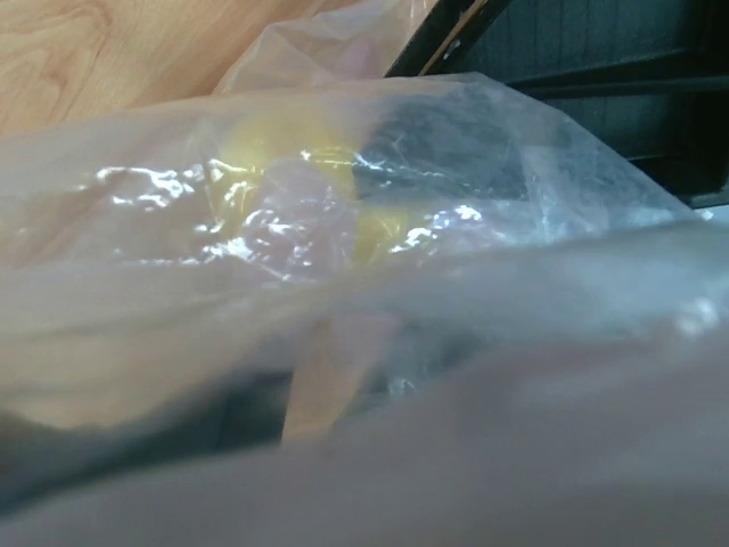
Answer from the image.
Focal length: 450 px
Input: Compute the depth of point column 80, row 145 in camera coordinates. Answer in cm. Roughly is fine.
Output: 15 centimetres.
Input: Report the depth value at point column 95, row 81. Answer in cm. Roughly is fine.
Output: Maybe 15 centimetres.
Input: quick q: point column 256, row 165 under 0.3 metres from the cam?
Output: Yes
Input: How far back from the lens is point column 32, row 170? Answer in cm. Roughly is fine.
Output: Depth: 14 centimetres.
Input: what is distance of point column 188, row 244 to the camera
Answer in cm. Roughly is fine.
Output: The camera is 16 centimetres from point column 188, row 244.
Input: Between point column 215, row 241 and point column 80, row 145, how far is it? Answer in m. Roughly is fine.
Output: Somewhere around 0.05 metres.
